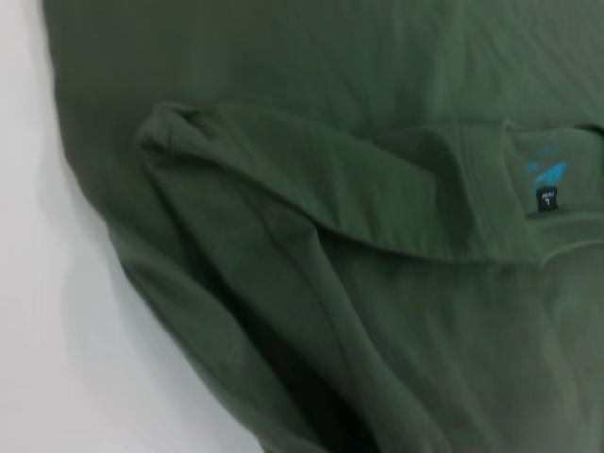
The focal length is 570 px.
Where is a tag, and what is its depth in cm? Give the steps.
Position in the image: (545, 193)
Opposite edges: (546, 187), (549, 210)
Apparent size = √((549 − 546)² + (210 − 187)²) = 23 px
Real size ≈ 1.5 cm
Depth = focal length × real size ÷ apparent size = 570 × 1.5 ÷ 23 = 37.2 cm
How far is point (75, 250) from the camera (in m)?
0.214
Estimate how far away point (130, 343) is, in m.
0.211
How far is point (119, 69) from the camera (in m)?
0.250
